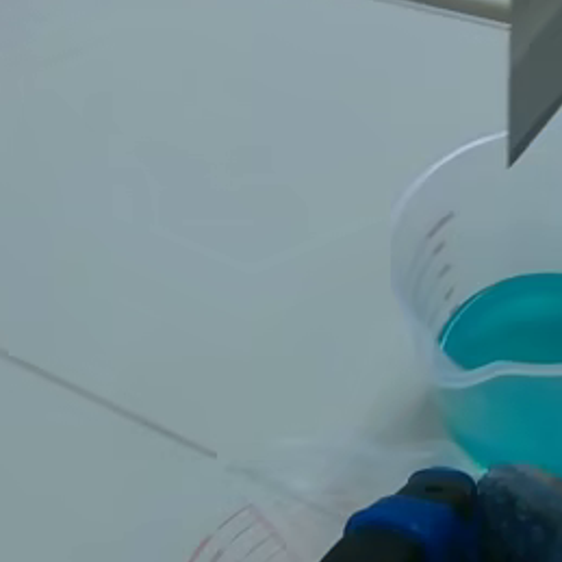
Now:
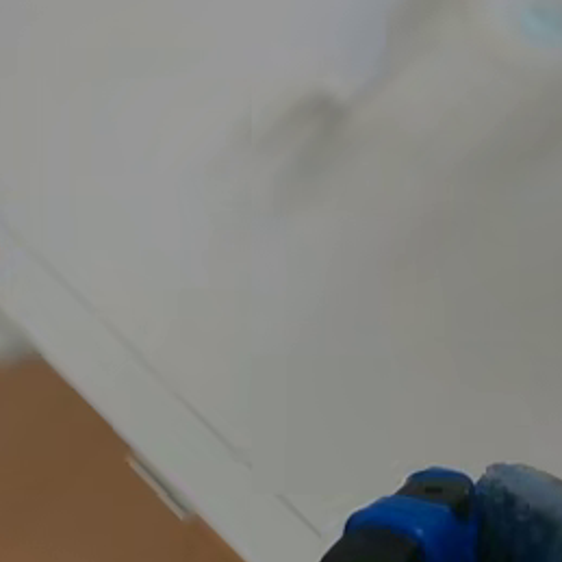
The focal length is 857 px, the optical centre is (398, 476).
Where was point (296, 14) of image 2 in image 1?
out of view
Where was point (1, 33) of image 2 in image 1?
out of view
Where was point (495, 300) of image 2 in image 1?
out of view
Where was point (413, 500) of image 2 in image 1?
on the gripper
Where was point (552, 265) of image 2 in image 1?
out of view
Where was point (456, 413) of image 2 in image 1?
out of view
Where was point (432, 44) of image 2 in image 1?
out of view
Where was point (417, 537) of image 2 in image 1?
on the gripper
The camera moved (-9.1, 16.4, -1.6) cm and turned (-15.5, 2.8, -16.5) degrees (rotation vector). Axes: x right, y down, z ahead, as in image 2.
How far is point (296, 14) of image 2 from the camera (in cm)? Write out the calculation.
In image 1: out of view, so can't triangulate
Depth by eye ≈ 30.2 cm
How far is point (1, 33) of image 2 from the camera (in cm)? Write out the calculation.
In image 1: out of view, so can't triangulate
Depth by eye ≈ 30.2 cm
